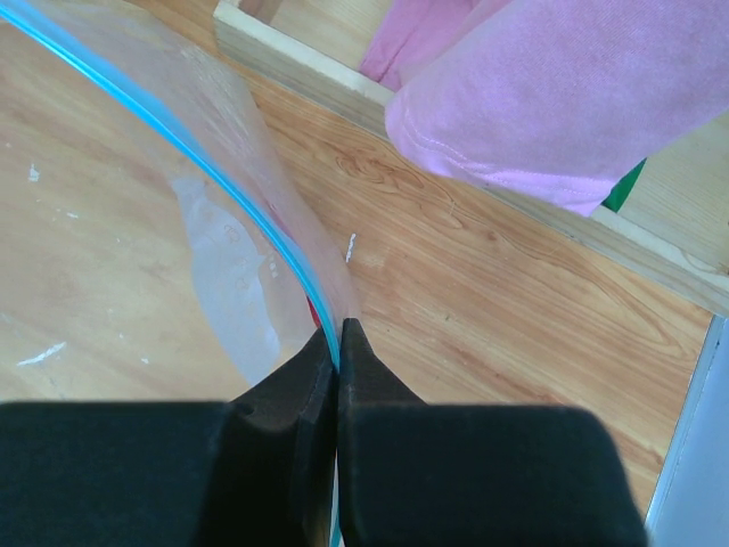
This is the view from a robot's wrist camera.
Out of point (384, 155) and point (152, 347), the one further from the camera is point (384, 155).
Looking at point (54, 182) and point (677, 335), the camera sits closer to point (54, 182).
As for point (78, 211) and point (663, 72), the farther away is point (78, 211).
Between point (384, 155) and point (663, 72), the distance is 285 mm.
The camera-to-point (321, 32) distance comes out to 392 mm.
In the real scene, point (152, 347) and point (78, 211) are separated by 120 mm, point to point.
